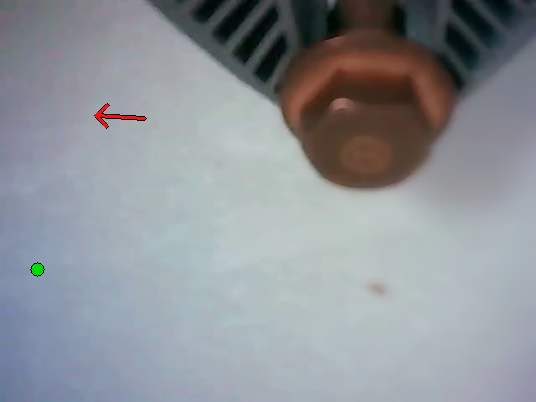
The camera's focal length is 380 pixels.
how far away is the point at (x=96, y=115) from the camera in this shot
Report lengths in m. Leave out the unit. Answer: 0.133
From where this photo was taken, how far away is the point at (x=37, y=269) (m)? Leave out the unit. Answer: 0.156
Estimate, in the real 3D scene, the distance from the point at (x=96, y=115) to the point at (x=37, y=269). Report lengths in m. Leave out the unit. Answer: 0.071
